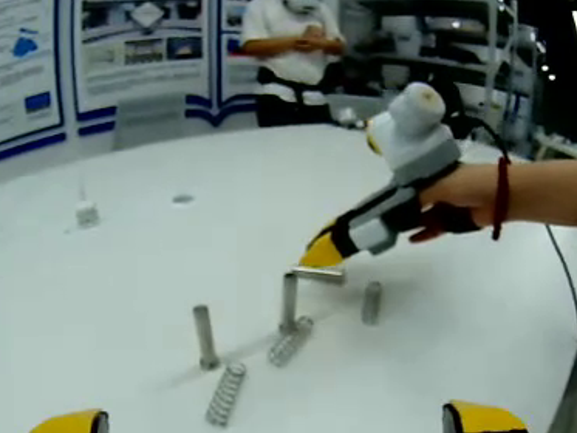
The wall at (215, 6) sits 199.9 cm from the camera.
The wall at (215, 6) lies at a distance from the spot at (45, 402) of about 250.5 cm.
The distance from the camera to the spot at (393, 44) is 249.0 cm.
Out of the spot at (153, 382) and the spot at (194, 163), the one further from the camera is the spot at (194, 163).
From the camera, the spot at (85, 48) is more distant than the spot at (45, 402) by 141.2 cm.
The depth of the spot at (204, 367) is 23.3 cm.
